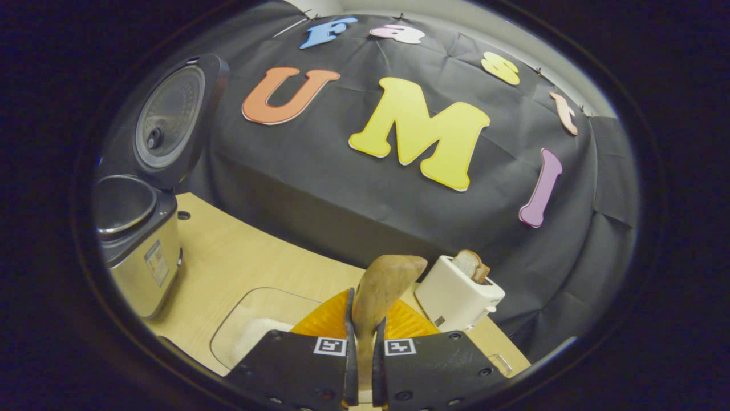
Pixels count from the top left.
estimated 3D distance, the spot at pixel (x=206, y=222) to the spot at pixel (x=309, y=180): 35 cm.
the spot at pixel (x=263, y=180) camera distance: 52 cm.
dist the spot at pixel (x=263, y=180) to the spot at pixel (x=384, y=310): 57 cm.
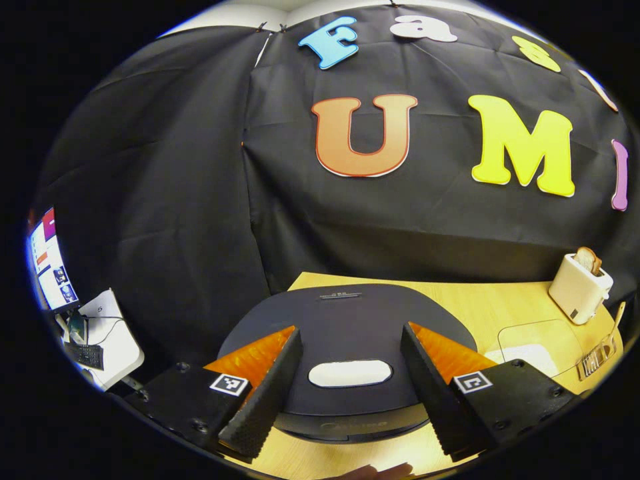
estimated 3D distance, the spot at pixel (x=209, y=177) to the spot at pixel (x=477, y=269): 90 cm.
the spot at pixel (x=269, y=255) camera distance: 77 cm.
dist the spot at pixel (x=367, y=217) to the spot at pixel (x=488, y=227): 33 cm.
